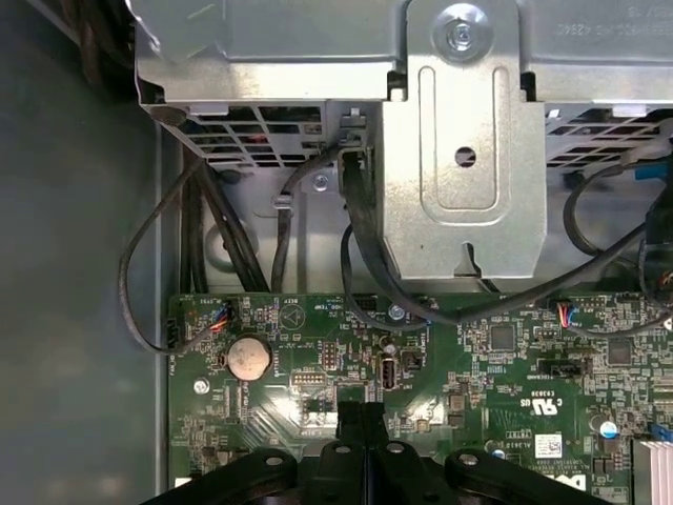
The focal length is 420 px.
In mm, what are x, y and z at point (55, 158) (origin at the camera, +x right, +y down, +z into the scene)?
(-83, -30, 124)

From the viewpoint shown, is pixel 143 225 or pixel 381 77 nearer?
pixel 381 77

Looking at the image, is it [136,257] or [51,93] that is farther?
[136,257]

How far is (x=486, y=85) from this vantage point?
12.2 cm

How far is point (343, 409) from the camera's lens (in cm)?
14.6

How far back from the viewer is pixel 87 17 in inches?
4.47

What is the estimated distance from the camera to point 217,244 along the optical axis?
0.714 ft

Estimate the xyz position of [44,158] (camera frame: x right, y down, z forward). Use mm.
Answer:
(-83, -28, 119)

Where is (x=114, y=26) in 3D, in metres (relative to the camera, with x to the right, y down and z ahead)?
(-0.063, -0.066, 0.117)

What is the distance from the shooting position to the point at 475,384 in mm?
203

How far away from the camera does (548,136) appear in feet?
0.52

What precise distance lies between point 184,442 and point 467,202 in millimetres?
173

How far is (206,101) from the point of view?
12.4 centimetres

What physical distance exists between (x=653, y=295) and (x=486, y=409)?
9.7cm

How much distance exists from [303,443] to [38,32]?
7.41 inches

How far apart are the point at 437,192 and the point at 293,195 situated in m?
0.11

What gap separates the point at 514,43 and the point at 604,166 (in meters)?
0.12

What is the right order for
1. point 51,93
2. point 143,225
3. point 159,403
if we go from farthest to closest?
1. point 159,403
2. point 143,225
3. point 51,93

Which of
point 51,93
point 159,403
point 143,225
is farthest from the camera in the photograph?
point 159,403

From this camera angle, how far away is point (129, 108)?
6.67 inches

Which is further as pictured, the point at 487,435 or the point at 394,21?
the point at 487,435

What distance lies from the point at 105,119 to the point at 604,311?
23.6cm

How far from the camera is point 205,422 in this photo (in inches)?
7.92
